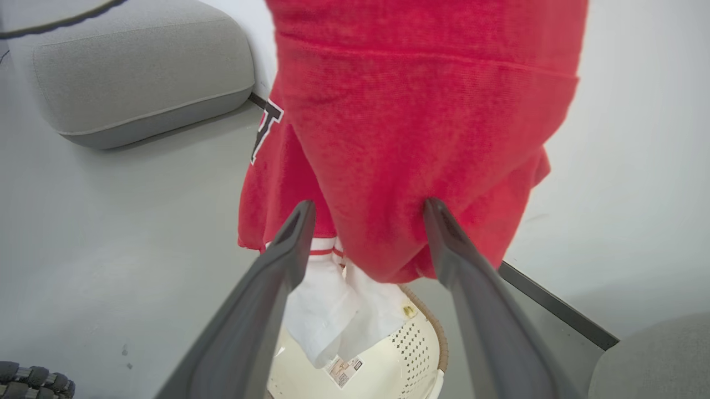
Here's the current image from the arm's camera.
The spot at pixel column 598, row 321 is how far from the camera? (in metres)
Somewhere near 0.466 metres.

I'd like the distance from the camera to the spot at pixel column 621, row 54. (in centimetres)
Approximately 32.5 centimetres.

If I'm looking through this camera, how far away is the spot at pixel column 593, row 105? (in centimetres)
About 36.7 centimetres from the camera.

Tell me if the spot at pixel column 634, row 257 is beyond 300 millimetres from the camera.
Yes.

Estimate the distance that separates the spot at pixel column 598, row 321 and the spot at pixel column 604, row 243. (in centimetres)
My estimate is 15.9 centimetres.

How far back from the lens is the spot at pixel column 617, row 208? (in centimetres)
39.0 centimetres, roughly.

